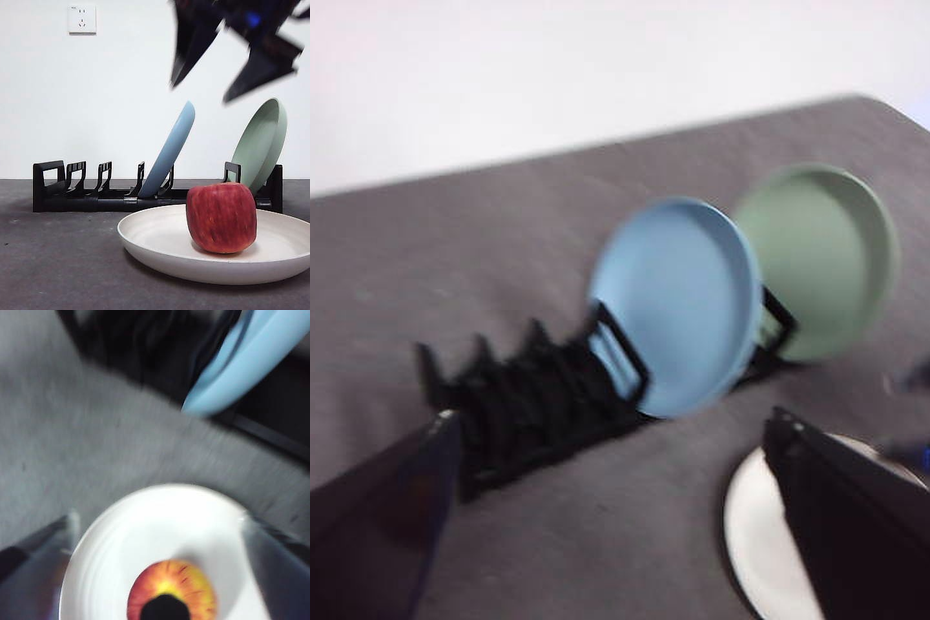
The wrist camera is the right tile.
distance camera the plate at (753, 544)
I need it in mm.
488 millimeters.
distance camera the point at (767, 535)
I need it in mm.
496 millimeters.
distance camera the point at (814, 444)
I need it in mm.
110 millimeters.
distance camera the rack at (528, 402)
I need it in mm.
548 millimeters.
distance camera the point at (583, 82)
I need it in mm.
832 millimeters.
